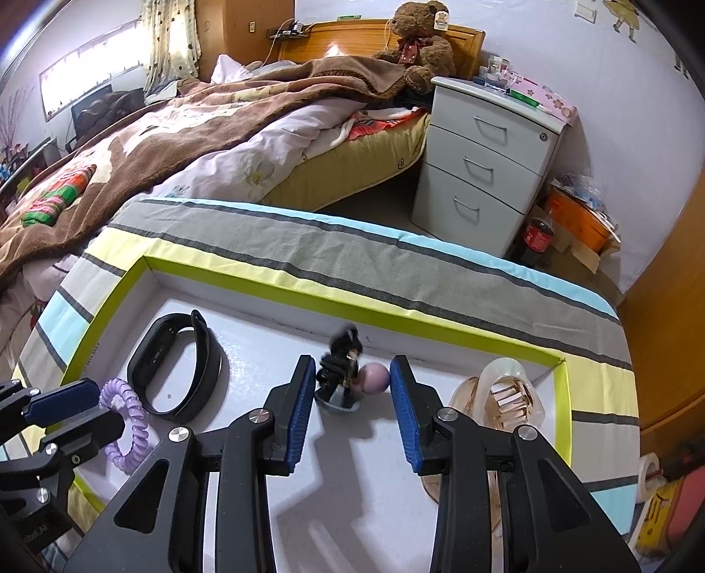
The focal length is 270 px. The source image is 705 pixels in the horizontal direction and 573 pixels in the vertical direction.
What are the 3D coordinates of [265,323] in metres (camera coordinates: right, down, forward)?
(-0.051, 0.016, 0.156)

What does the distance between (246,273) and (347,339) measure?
9.7 cm

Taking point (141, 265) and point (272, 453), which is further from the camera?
point (141, 265)

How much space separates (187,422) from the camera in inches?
4.52

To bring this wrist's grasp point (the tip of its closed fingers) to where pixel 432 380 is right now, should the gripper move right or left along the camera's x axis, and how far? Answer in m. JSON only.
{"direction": "right", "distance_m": 0.044}

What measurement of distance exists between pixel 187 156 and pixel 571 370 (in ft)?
2.204

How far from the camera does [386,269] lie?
0.190 metres

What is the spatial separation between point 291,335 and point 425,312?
85 mm

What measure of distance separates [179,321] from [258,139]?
0.460 meters

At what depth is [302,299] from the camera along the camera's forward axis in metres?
0.137

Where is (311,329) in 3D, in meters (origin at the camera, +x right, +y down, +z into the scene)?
(-0.022, 0.019, 0.151)

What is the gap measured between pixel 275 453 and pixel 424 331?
91 millimetres

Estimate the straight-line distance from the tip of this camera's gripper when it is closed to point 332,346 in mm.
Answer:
16

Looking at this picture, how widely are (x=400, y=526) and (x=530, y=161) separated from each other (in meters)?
0.811

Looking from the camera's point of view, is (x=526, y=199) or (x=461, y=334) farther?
(x=526, y=199)

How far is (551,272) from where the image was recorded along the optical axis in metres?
0.858

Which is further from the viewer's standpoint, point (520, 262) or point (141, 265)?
point (520, 262)

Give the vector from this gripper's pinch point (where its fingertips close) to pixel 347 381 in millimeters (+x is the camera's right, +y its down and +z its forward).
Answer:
(-3, 3, -8)

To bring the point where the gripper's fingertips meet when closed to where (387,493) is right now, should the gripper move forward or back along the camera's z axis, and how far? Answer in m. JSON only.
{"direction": "back", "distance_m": 0.026}

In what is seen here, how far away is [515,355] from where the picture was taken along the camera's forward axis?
0.123 metres

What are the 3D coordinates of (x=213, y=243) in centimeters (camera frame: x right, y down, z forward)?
(-11.3, -4.4, 20.1)

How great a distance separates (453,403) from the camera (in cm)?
11.5

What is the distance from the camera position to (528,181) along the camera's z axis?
0.595 m

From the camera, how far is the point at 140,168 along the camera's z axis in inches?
15.67

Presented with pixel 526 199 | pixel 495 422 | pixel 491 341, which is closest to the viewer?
pixel 495 422

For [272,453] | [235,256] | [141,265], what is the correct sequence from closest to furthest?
1. [272,453]
2. [141,265]
3. [235,256]

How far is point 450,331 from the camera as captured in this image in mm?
126
